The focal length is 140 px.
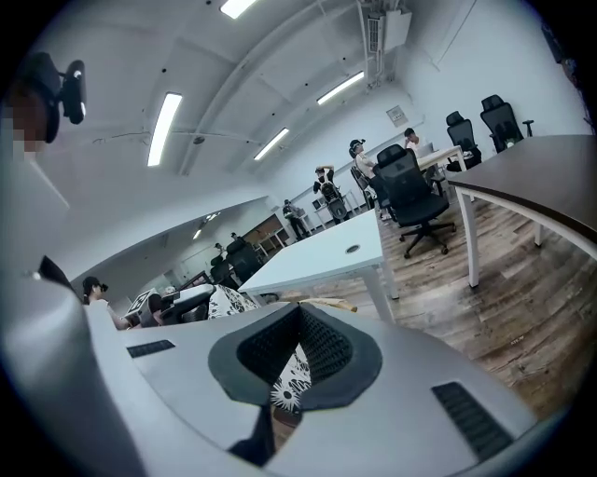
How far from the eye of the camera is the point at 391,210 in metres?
1.446

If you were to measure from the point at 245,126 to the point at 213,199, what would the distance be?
205.7 centimetres

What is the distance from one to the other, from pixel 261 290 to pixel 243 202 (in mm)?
3943

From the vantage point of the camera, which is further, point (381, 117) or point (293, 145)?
point (293, 145)

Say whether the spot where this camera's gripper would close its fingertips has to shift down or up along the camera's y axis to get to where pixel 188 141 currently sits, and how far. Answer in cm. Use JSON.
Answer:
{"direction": "up", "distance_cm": 197.8}

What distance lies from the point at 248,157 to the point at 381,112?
13.327 ft

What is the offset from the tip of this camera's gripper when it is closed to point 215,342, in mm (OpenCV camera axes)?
(-35, 1, -53)

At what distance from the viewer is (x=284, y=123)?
10.466 ft

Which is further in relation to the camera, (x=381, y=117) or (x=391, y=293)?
(x=381, y=117)

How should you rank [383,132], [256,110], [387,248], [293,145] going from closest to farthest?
[387,248]
[256,110]
[383,132]
[293,145]

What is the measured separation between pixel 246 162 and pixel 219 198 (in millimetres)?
1509

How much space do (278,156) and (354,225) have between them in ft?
14.929

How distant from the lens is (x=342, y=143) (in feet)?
11.639

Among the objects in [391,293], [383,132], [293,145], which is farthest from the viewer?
[293,145]

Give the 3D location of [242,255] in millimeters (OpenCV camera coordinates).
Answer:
(-1038, 400, 2398)

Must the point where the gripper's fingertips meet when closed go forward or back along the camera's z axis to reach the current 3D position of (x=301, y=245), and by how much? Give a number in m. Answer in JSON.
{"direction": "forward", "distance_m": 0.979}

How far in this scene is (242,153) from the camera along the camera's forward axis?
3566 millimetres

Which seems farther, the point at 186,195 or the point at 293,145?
the point at 293,145

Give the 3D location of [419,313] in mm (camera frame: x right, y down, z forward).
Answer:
(847, 572, 747)

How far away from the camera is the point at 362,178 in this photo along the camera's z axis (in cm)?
227.3

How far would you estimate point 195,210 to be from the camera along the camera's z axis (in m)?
2.988

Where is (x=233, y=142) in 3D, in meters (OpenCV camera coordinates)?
(-1.658, -2.282, 2.972)

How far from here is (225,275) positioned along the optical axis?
222.8cm

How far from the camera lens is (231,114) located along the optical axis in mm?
2166

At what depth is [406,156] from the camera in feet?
4.001

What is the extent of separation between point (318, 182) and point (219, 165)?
287.7 centimetres

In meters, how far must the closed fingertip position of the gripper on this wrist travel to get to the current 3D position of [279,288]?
0.675
